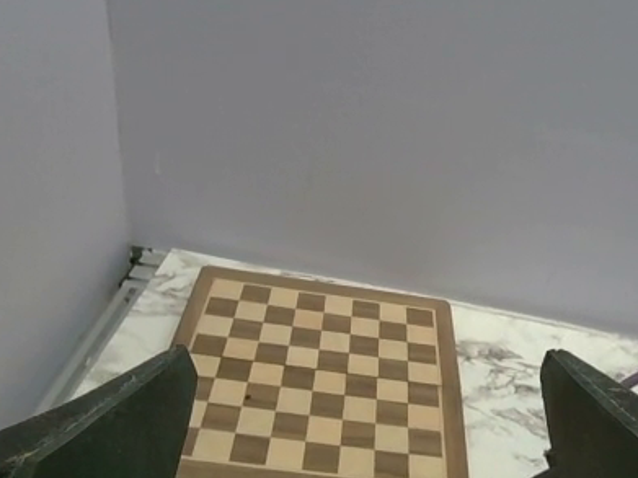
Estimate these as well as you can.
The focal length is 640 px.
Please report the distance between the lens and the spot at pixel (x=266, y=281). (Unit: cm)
73.7 centimeters
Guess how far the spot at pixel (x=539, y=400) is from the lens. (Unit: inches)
25.8 inches
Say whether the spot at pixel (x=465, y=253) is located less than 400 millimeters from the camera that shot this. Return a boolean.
false
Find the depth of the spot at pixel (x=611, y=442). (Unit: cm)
9.7 centimeters
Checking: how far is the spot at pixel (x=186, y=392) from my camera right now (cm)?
15.0 centimeters
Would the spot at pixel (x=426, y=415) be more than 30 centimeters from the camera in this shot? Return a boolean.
true
